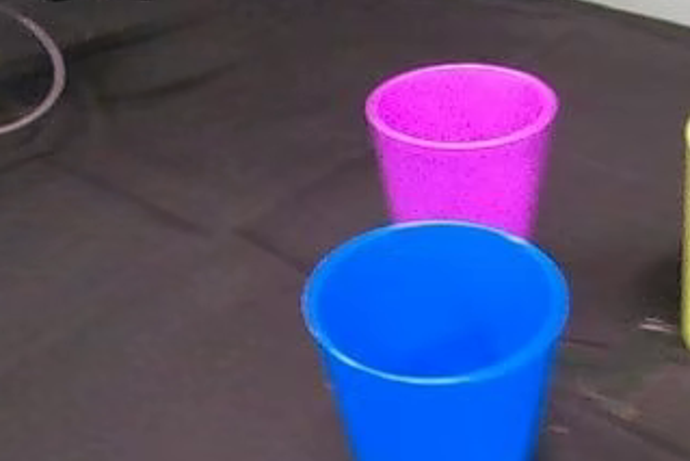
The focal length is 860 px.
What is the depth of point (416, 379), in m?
0.189
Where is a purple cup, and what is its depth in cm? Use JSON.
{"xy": [446, 111], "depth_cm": 32.7}
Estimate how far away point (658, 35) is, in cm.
53.8
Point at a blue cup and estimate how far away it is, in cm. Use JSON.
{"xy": [435, 317], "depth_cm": 25.6}
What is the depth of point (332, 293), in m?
0.228
